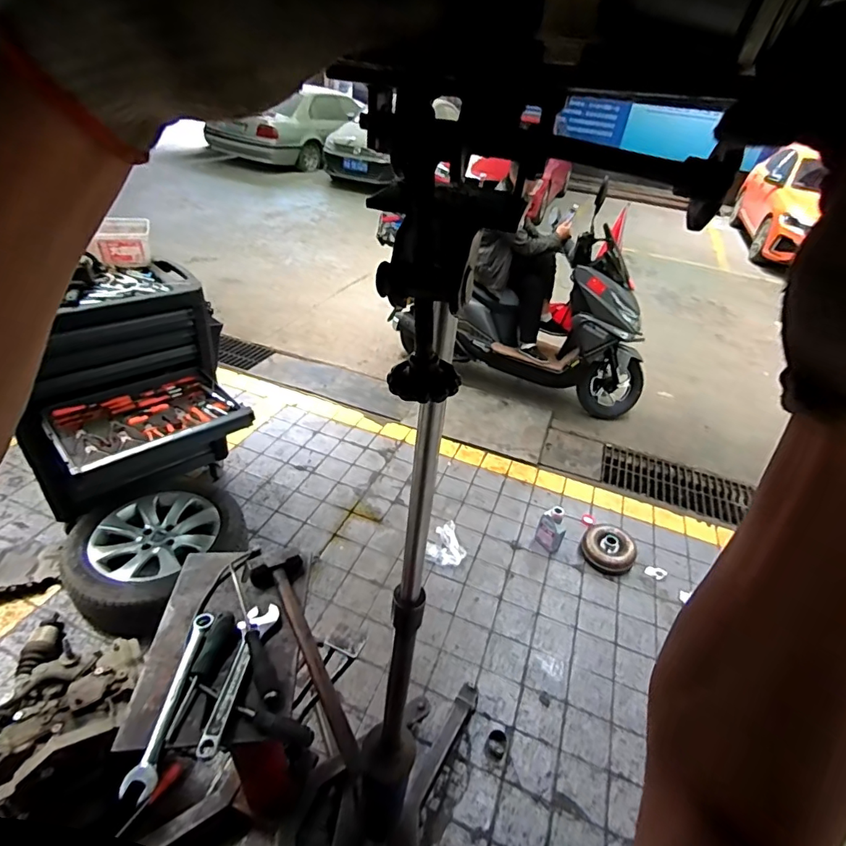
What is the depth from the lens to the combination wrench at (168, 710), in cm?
74.4
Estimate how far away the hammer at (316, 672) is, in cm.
81.6
